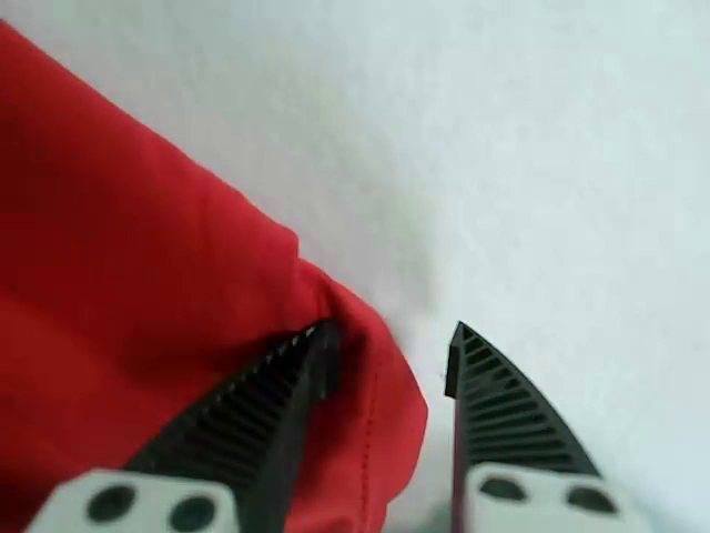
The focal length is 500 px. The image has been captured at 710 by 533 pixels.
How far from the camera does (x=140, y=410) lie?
0.129 m

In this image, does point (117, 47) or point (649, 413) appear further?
point (649, 413)

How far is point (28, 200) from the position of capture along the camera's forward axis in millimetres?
114

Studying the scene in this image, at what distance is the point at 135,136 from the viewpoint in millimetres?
116

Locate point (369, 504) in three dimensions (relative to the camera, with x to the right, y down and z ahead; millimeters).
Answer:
(1, 64, 136)

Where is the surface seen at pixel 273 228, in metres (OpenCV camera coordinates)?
(-0.023, -0.010, 0.125)

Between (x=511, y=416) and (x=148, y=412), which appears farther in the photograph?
(x=148, y=412)

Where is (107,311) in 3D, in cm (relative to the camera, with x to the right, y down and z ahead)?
(-6.3, 1.1, 12.3)

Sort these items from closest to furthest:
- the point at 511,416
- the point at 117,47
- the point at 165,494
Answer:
1. the point at 165,494
2. the point at 511,416
3. the point at 117,47

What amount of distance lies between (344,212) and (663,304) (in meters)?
0.101

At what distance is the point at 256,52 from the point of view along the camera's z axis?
0.395 feet

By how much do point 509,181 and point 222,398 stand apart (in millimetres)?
92

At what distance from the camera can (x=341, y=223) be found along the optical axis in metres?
0.130

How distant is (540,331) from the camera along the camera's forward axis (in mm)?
145

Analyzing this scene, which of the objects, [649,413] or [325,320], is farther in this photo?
[649,413]

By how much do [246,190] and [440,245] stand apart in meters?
0.053

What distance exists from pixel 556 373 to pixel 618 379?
0.068 feet

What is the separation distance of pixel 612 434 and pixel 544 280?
0.181 ft

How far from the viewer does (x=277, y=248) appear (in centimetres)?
12.5

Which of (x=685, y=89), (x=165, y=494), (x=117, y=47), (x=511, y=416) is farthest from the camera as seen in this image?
(x=685, y=89)

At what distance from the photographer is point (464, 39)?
0.129m

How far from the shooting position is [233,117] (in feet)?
0.398
